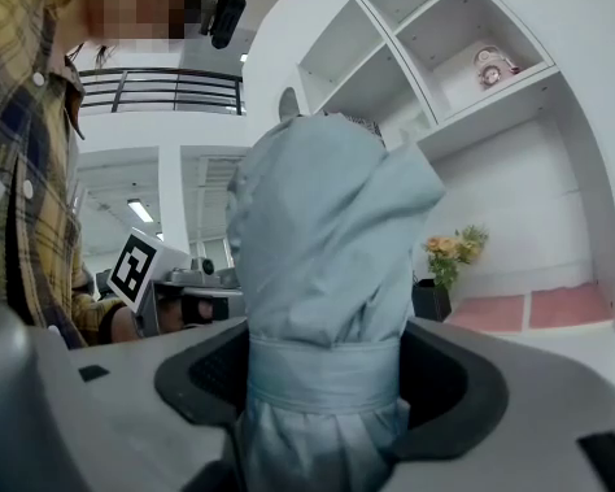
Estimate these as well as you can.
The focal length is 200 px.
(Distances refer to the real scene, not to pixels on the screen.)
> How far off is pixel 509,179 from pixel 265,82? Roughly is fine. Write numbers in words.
one hundred ninety-four centimetres
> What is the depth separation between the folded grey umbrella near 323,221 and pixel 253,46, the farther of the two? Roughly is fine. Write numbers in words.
one hundred forty-eight centimetres
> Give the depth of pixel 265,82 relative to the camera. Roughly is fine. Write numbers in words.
one hundred forty-one centimetres
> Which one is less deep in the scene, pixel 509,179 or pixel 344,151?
pixel 344,151
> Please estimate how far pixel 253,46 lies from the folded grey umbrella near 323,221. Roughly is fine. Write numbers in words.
two hundred seventy-eight centimetres
